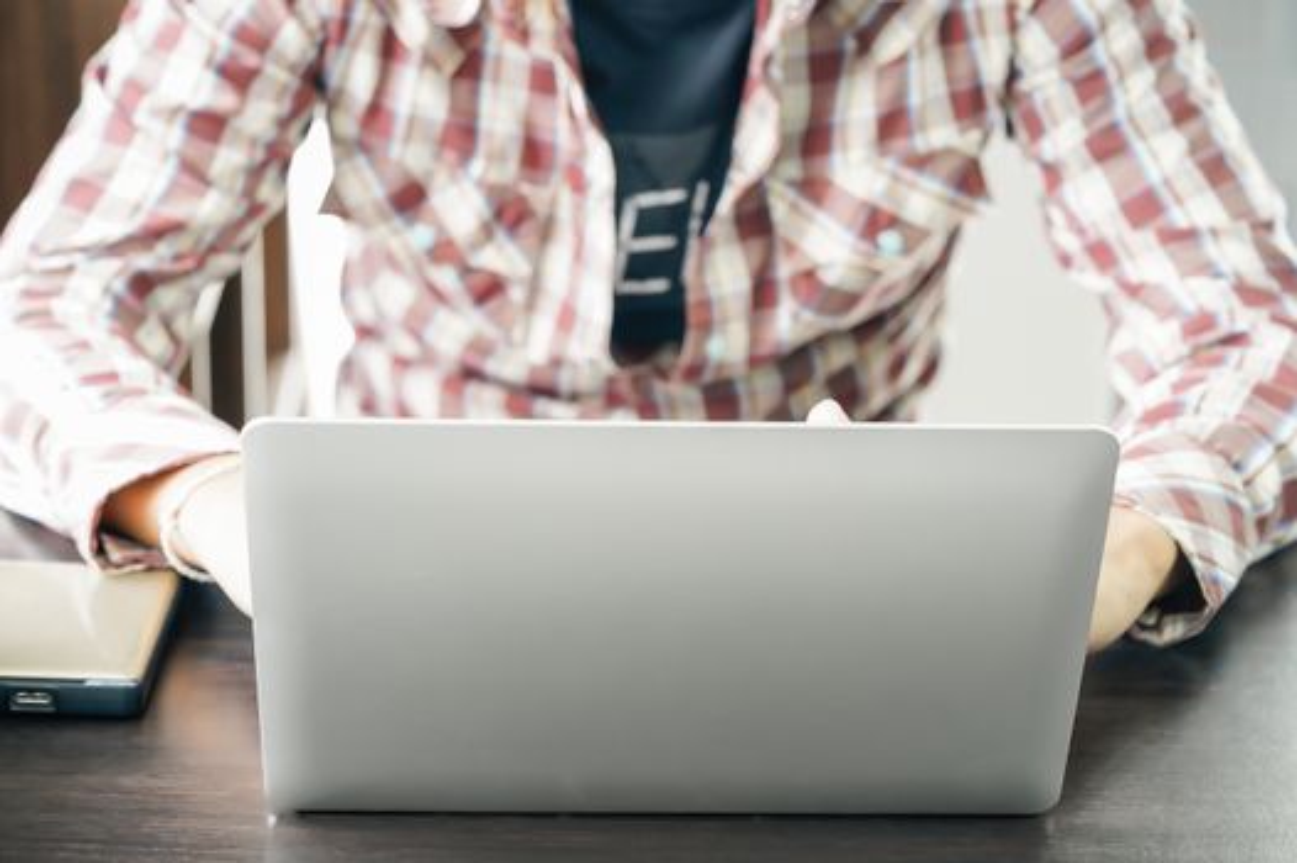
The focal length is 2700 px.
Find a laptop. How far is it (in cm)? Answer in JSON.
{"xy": [674, 612], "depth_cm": 100.6}
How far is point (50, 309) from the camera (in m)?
1.418
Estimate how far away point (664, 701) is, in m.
1.022
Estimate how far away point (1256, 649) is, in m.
1.236
